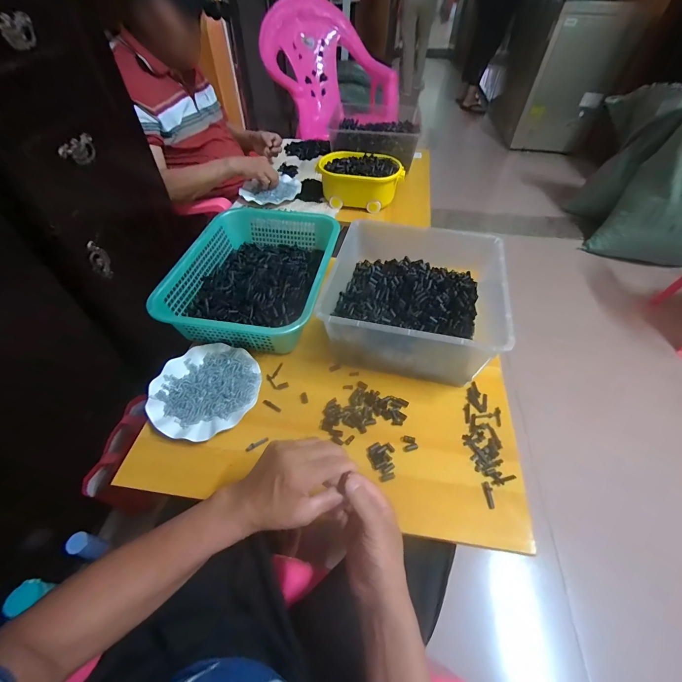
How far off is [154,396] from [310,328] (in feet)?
0.952

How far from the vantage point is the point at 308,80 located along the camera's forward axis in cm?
177.6

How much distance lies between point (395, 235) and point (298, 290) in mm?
243

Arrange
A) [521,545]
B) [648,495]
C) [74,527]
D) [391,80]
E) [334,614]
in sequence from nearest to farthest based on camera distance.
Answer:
1. [521,545]
2. [334,614]
3. [74,527]
4. [648,495]
5. [391,80]

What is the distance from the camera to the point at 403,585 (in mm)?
337

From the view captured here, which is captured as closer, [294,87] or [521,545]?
[521,545]

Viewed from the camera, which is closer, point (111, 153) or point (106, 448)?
point (111, 153)

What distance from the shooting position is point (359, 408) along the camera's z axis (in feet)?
1.833

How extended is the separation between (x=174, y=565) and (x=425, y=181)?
47.28 inches

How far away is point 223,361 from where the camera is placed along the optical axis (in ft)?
1.953

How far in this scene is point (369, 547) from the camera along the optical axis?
0.340 metres

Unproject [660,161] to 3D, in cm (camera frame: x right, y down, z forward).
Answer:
(138.3, -78.0, 143.7)

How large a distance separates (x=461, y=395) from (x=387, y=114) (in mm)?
1814

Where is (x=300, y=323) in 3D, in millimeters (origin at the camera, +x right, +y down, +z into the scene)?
(-68, -29, 558)

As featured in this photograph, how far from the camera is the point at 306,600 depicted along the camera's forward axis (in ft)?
1.606

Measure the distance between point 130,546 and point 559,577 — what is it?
4.043 ft

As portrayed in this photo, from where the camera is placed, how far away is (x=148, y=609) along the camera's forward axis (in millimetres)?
332

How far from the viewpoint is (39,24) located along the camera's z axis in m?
0.563

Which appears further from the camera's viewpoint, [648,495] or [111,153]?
[648,495]

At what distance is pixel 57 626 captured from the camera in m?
0.295

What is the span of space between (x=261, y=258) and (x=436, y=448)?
22.06 inches

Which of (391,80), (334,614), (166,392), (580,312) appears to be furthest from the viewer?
(391,80)

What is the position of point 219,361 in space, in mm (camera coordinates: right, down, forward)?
(-217, 37, 595)
